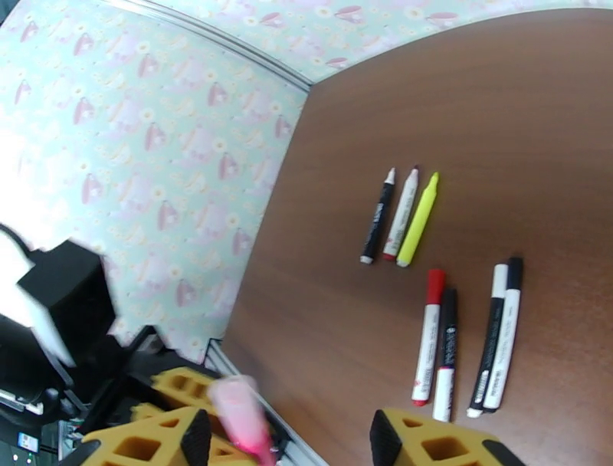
The estimated depth of the counter @ <498, 115> from the camera is 0.304 m.
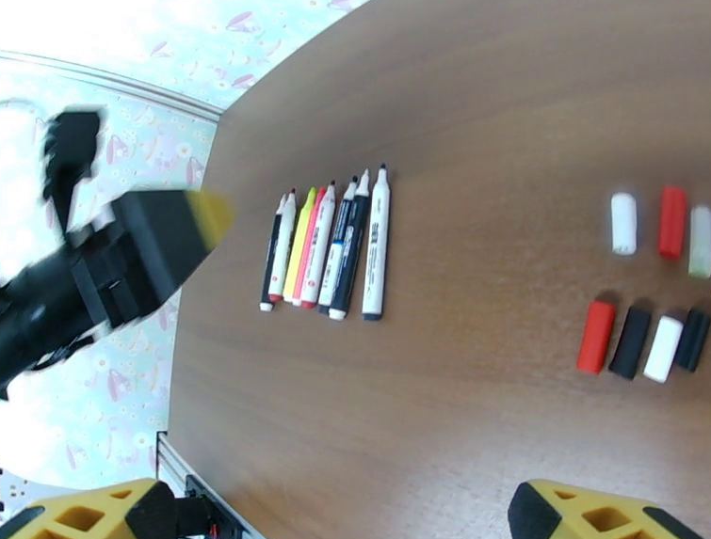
The estimated depth of the pens @ <325, 246> from the camera is 0.388 m.
